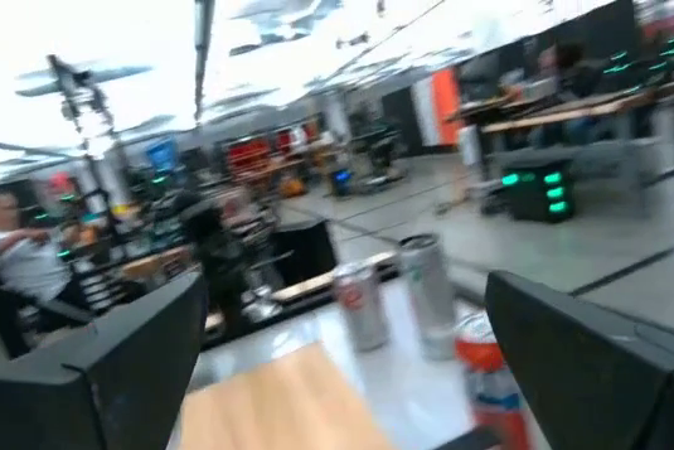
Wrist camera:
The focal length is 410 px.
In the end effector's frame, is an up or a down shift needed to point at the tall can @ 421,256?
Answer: down
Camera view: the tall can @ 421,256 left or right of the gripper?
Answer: right
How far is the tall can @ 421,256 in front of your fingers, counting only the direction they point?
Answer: about 36.6cm
